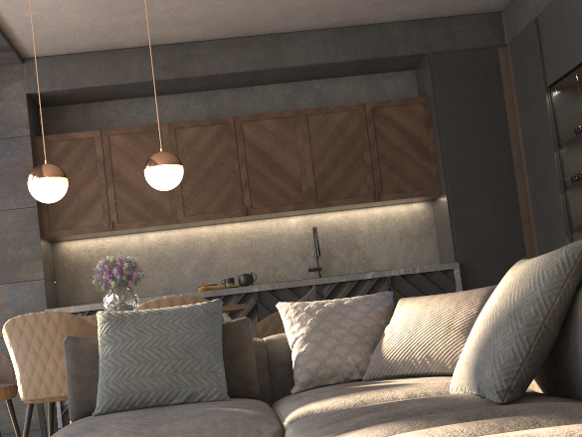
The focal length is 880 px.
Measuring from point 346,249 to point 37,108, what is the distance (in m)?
3.00

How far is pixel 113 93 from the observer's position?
24.9 feet

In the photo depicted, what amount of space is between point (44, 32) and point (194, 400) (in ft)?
14.2

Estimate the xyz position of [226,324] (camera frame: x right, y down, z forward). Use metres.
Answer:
(-0.27, 0.44, 3.64)

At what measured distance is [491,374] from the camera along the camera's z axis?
2338 millimetres

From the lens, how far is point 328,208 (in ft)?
24.9

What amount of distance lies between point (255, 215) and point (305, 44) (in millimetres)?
1509

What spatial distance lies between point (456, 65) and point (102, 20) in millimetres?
2969

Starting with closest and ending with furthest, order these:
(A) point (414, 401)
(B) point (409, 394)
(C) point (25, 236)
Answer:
1. (A) point (414, 401)
2. (B) point (409, 394)
3. (C) point (25, 236)

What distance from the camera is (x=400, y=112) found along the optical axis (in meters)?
7.66

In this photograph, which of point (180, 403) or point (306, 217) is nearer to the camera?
point (180, 403)

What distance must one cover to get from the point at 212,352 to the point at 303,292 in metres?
3.77

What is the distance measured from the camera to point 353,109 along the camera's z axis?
7619mm

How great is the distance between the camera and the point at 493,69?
299 inches

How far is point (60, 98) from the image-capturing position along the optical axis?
24.7 ft

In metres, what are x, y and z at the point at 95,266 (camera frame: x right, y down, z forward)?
(-1.72, 0.42, 7.63)

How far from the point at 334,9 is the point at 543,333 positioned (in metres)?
5.18

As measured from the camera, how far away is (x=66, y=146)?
738 cm

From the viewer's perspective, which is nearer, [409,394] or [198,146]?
[409,394]

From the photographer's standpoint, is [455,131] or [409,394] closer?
[409,394]

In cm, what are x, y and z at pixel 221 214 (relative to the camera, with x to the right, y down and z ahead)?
(-59, -3, 742)

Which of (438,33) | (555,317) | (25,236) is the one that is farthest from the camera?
(438,33)

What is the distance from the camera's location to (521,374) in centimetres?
231
